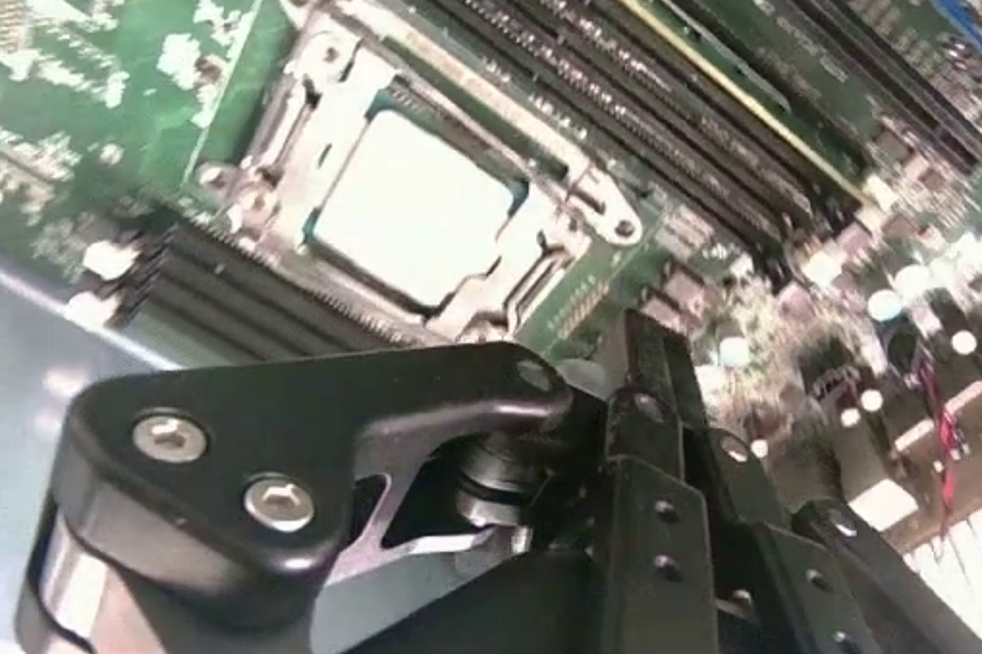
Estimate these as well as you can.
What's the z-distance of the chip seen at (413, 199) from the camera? 19.6 centimetres
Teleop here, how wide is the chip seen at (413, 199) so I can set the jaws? 4.4 centimetres
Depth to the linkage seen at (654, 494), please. 9.3 centimetres
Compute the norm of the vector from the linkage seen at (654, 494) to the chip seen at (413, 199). 13.1 centimetres
